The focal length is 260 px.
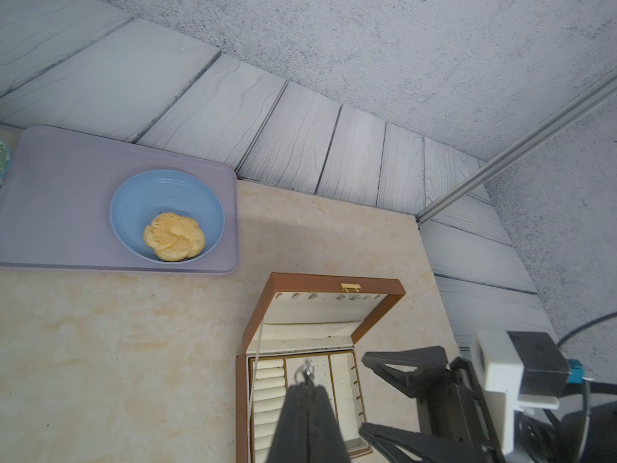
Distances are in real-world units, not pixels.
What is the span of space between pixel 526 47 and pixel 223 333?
75.9 cm

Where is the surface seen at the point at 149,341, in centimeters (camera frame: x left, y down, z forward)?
(26.1, 16.9, 40.6)

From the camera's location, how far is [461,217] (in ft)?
2.647

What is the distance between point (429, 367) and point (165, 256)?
1.391 ft

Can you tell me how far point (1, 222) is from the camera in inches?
14.97

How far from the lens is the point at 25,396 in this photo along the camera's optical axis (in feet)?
1.035

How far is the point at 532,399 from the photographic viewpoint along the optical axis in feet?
0.539

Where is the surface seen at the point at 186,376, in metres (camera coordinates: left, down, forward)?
(0.203, 0.224, 0.409)

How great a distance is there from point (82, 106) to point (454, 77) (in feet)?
2.303

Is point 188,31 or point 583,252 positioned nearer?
point 188,31

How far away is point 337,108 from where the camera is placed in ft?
1.887

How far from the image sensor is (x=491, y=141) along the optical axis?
0.716 m

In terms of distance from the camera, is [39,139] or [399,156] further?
[399,156]

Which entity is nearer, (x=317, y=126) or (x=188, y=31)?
(x=188, y=31)

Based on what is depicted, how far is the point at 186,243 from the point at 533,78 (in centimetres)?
77.5

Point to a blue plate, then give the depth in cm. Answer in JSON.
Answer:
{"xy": [167, 195], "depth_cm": 52.1}

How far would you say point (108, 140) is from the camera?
500 millimetres

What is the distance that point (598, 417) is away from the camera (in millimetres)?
186

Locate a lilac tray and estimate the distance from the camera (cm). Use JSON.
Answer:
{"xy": [59, 201], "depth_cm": 42.8}
